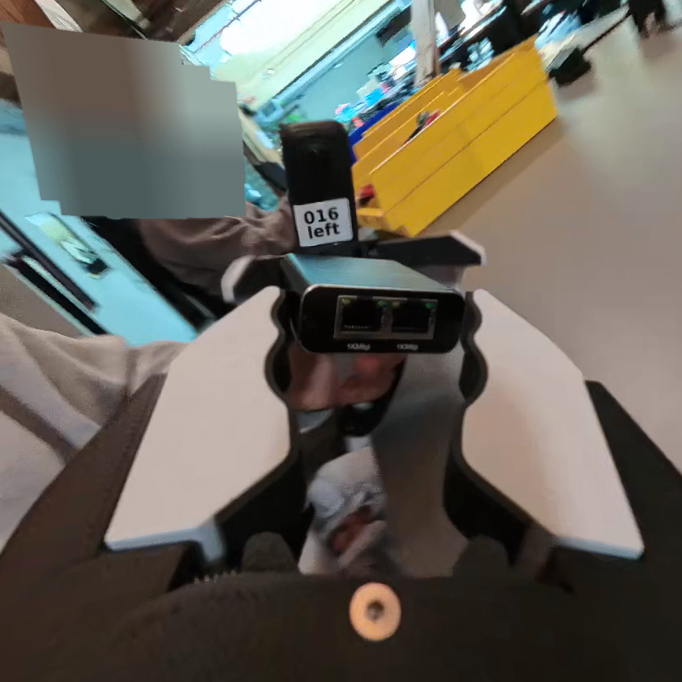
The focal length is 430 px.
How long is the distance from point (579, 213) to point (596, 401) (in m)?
0.31

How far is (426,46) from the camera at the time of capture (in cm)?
113.6

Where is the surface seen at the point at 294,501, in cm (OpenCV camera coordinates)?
(-0.8, 2.8, 8.0)

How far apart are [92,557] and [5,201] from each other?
5.23m

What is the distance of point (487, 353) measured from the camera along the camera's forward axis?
9.8 centimetres

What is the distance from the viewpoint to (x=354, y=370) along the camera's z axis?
257 mm

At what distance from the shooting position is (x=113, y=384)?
0.39 metres

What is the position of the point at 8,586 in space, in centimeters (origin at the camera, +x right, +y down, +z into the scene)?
(-4.3, 3.1, 6.2)

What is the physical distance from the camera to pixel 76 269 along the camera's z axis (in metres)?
4.43

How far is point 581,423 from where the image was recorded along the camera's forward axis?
79mm

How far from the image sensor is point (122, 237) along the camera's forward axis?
1.21 meters

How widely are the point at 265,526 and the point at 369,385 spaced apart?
0.19 m

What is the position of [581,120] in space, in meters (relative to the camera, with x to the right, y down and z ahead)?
(0.293, -0.269, 0.478)

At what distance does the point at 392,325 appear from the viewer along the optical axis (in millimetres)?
127

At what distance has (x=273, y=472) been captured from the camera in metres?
0.07

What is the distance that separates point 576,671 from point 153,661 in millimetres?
46

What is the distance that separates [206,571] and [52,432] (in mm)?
307
